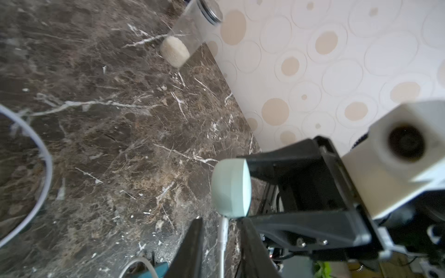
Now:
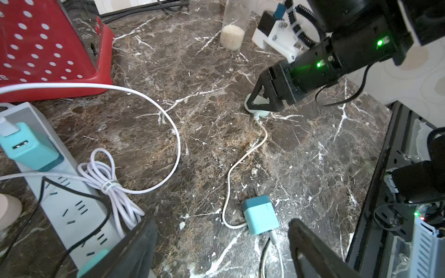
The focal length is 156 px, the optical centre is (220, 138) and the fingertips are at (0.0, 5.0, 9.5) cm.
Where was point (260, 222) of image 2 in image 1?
out of view
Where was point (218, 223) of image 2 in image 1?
out of view
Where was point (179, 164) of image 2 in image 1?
[35, 217]
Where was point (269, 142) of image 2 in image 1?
[184, 187]
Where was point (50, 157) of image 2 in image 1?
out of view
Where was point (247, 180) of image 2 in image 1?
[147, 238]
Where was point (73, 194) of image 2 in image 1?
out of view
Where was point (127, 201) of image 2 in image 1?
out of view
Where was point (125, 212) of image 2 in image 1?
out of view
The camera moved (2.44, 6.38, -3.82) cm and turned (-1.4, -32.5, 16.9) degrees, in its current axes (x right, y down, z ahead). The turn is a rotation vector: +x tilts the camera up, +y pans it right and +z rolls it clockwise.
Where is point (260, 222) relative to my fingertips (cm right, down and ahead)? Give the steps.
Match in image 1: out of view, so can't triangulate
Depth ≈ 22.0 cm
Right of the camera ≈ 5.7 cm
Down from the camera ≈ 11.0 cm
Offset = (right, down, depth) - fingertips = (5.7, 11.0, 22.0) - (0.0, 5.0, 9.5) = (5.7, 6.0, 12.5) cm
Would the fingertips close on that exact spot? no
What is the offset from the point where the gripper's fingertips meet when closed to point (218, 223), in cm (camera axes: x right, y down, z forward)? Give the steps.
Match in image 1: out of view, so can't triangulate
Depth ≈ 23.7 cm
Right of the camera ≈ -0.3 cm
Down from the camera ≈ 12.1 cm
Offset = (right, down, depth) - fingertips = (-0.3, 12.1, 23.7) - (0.0, 5.0, 9.5) = (-0.3, 7.1, 14.2) cm
Would the fingertips close on that exact spot? no
